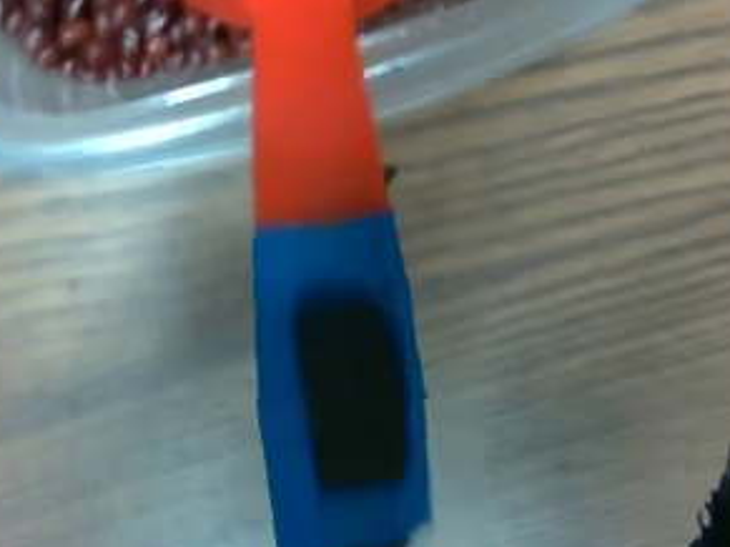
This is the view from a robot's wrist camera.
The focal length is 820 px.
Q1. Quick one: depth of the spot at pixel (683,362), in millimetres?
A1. around 226 mm

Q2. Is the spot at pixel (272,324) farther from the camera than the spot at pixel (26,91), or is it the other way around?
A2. the spot at pixel (26,91)

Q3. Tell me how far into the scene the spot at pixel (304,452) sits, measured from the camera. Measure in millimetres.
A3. around 114 mm

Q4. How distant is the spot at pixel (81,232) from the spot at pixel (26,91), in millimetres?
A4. around 59 mm

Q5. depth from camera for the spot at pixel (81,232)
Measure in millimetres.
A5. around 205 mm

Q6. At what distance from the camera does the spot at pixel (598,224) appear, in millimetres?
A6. around 215 mm

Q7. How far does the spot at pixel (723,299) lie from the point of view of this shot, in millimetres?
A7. around 222 mm

